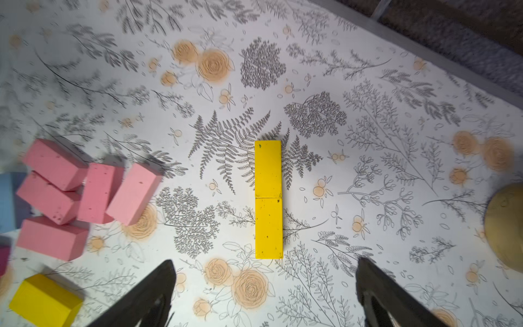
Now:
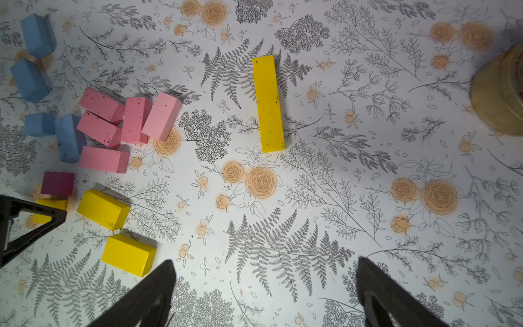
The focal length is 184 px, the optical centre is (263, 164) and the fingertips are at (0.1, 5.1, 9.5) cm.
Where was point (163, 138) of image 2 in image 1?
[134, 221]
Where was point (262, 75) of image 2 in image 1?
[265, 163]
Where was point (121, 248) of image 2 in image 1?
out of view
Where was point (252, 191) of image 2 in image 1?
[238, 299]
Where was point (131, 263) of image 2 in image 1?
out of view
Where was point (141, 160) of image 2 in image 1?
[103, 242]
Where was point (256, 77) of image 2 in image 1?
[257, 164]
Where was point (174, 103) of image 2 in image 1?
[152, 181]
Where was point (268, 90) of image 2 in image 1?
[270, 185]
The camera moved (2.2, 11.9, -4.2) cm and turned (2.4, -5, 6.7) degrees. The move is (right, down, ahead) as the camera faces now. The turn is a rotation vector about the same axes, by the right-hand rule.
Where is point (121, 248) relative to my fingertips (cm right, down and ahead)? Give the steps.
Same point in image 1: out of view, so can't triangulate
Estimated depth ≈ 24.0 cm
Right of the camera ≈ -18.8 cm
Down from the camera ≈ 10.3 cm
From the fingertips = (right, down, depth) - fingertips = (-18.8, 10.3, 24.0) - (0.1, 5.1, 9.5) = (-18.9, 5.2, 14.5) cm
Is that point where the fingertips would close? no
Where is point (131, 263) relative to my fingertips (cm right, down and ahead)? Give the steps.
Same point in image 1: out of view, so can't triangulate
Estimated depth ≈ 23.6 cm
Right of the camera ≈ -17.1 cm
Down from the camera ≈ 11.9 cm
From the fingertips = (right, down, depth) - fingertips = (-17.1, 11.9, 23.6) - (0.1, 5.1, 9.5) = (-17.2, 6.8, 14.1) cm
Is that point where the fingertips would close? no
